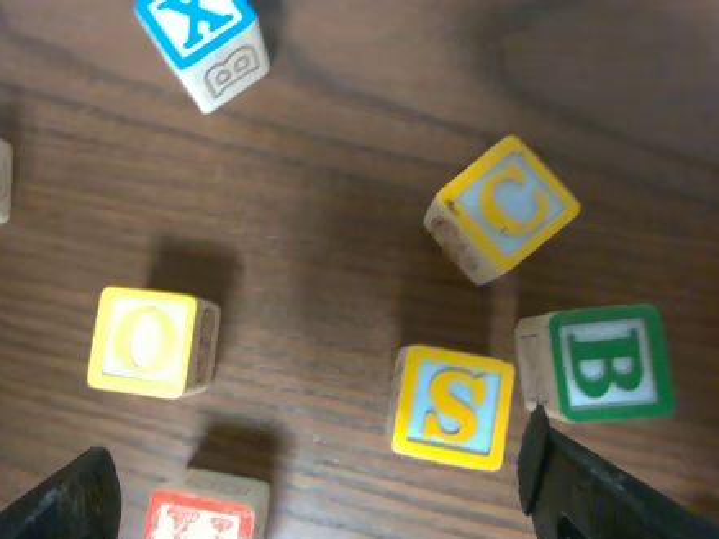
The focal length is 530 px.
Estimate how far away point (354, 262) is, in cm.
18.3
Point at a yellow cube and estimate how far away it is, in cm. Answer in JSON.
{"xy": [154, 344], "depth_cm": 15.5}
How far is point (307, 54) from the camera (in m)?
0.193
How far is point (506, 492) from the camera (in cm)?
16.9
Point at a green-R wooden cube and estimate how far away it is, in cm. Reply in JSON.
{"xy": [592, 351], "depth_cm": 14.3}
